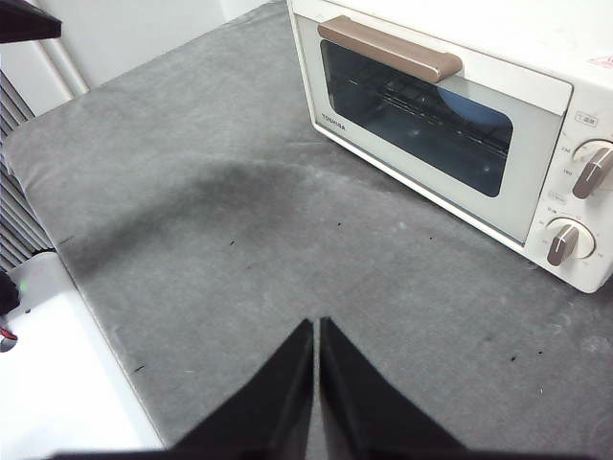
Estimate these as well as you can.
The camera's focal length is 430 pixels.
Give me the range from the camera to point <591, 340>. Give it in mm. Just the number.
355
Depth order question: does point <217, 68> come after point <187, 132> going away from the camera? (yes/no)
Yes
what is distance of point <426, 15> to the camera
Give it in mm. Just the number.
331
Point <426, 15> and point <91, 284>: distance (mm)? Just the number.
426
